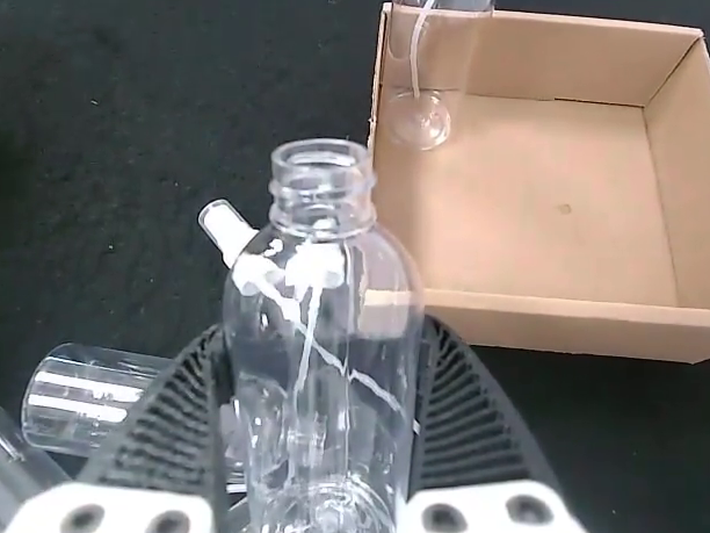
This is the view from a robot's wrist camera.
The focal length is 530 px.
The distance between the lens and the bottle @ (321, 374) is 4.4 inches.
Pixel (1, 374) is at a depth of 8.9 inches.
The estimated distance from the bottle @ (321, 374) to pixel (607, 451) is 6.4 inches.
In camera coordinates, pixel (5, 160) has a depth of 10.5 inches.
